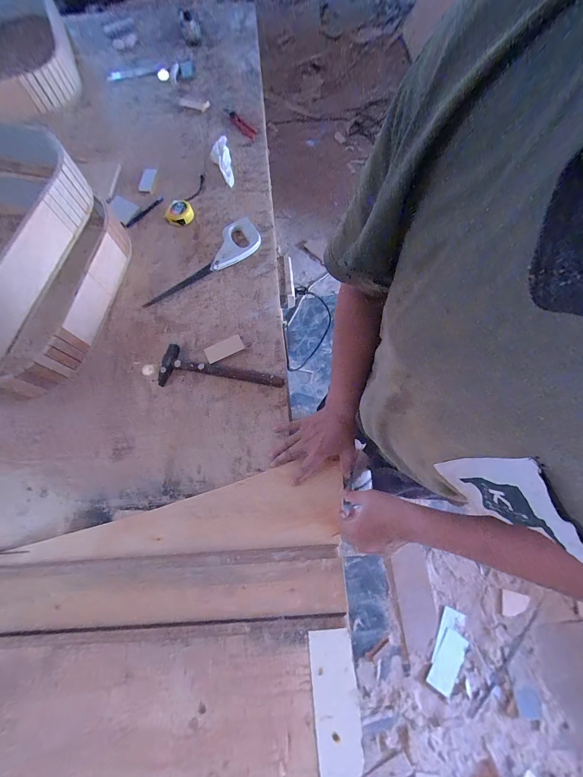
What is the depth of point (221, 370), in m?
0.67
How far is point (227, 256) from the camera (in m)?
0.76
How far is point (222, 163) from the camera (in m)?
0.85
